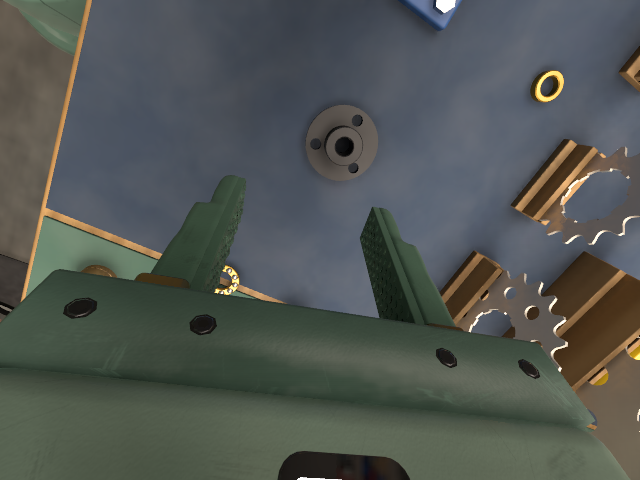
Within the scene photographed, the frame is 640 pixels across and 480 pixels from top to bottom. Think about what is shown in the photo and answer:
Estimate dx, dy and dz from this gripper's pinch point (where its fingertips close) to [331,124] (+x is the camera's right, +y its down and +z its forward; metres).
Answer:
(0.013, -0.053, 0.028)

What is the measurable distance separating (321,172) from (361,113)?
0.04 metres

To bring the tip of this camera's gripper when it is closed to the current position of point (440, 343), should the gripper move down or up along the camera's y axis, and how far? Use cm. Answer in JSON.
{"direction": "down", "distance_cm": 3.8}

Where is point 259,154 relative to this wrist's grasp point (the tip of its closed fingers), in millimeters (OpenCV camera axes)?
(-30, -37, 36)

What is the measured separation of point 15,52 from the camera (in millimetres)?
844

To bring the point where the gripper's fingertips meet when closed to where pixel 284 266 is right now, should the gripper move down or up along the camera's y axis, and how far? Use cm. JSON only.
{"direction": "down", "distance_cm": 3.4}

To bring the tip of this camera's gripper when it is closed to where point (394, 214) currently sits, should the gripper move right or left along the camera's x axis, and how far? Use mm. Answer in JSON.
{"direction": "right", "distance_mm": 58}

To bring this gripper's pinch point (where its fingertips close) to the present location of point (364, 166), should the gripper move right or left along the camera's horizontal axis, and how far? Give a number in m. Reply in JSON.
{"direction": "right", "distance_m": 0.034}

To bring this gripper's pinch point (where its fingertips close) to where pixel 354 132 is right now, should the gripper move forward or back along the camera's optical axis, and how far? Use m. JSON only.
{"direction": "forward", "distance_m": 0.023}

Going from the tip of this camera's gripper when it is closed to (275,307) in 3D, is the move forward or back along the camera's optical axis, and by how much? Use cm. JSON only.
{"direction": "back", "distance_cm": 8.7}

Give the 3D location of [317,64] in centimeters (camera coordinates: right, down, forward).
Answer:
(-0.1, -9.7, 17.0)

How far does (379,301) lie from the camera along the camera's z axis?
119 millimetres

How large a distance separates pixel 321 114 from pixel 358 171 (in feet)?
0.13

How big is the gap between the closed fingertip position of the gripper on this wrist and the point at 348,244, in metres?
0.07

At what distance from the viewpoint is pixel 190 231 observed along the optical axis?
0.10 meters

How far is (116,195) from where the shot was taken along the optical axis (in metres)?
0.19

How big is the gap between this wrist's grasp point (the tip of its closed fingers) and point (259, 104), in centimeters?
7.3

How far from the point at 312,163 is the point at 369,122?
0.135 feet

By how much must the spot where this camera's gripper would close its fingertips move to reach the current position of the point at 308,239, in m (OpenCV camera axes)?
(-0.002, 0.014, 0.063)

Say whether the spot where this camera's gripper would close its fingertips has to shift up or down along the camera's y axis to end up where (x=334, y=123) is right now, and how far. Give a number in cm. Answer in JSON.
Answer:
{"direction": "up", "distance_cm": 5.3}
